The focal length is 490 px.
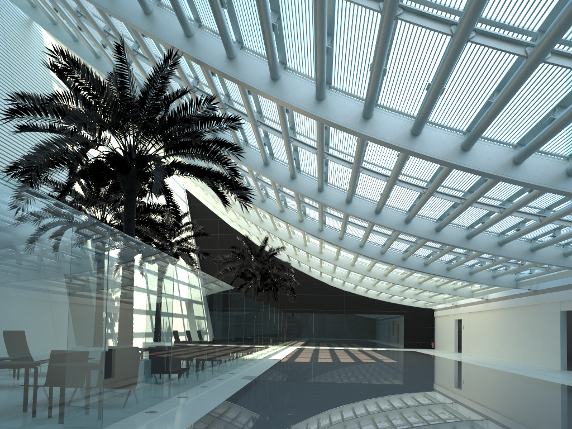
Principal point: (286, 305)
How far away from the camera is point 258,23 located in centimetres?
839

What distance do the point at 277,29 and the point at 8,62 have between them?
1387cm

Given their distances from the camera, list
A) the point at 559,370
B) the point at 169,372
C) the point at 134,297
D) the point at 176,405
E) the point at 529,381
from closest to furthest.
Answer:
the point at 134,297, the point at 176,405, the point at 169,372, the point at 529,381, the point at 559,370

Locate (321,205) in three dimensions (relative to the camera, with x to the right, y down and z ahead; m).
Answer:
(1.23, -3.47, 16.92)

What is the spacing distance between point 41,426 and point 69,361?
80cm

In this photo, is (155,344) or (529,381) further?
(529,381)

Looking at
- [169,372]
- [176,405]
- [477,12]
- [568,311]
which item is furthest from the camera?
[568,311]

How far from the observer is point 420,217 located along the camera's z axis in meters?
15.1

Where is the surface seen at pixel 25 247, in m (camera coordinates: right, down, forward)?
(-2.47, -0.54, 4.61)

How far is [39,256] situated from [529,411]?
818 cm

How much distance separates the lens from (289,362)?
2022 centimetres

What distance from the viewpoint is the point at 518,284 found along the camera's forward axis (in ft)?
67.1

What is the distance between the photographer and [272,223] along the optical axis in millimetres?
25953

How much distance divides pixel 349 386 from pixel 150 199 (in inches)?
898

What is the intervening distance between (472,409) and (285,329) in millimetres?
29769

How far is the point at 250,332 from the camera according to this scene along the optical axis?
63.5 ft

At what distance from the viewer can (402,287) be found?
108 feet

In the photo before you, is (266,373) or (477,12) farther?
(266,373)

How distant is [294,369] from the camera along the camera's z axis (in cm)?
1687

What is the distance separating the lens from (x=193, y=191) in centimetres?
4062

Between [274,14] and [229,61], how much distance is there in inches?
70.2

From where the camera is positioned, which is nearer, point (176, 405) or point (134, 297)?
point (134, 297)

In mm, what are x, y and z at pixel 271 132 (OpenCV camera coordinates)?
(-365, -4429, 12466)
